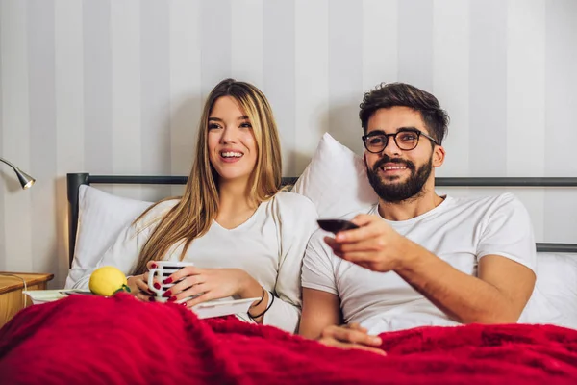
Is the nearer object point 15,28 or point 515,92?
point 515,92

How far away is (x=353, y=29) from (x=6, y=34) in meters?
1.41

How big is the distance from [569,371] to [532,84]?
3.60ft

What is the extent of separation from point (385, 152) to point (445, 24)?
1.97 ft

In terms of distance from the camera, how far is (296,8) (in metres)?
1.95

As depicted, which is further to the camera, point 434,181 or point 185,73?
point 185,73

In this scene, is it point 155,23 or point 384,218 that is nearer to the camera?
point 384,218

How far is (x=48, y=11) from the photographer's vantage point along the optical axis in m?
2.19

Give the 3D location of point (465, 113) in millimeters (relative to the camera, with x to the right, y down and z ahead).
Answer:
(586, -262, 1818)

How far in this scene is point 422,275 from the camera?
1155 millimetres

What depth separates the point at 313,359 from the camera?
36.4 inches

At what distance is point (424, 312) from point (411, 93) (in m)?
0.60

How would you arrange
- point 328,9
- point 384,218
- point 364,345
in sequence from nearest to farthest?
point 364,345, point 384,218, point 328,9

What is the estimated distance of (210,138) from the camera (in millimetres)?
1745

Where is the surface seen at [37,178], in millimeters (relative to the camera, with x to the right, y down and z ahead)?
(-1010, -56, 2213)

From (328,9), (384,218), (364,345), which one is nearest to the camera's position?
(364,345)

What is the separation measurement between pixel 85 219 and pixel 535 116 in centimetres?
155

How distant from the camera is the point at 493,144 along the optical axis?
71.0 inches

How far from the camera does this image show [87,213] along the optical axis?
193 cm

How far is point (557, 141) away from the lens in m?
1.76

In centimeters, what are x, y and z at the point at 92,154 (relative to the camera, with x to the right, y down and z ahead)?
(-77, -15, 215)

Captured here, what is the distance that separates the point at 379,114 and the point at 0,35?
163 centimetres

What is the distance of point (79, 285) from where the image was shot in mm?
1688
